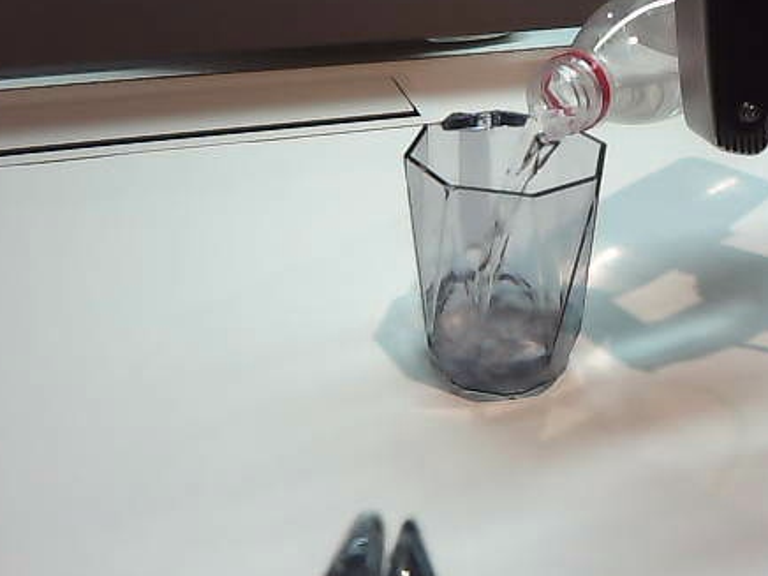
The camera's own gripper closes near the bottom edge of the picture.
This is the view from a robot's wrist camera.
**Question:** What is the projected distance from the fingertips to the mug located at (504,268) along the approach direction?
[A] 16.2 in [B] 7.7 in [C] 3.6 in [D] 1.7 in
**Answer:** B

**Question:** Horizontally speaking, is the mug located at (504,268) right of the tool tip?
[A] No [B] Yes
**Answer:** B

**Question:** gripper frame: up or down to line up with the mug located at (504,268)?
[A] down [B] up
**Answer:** A

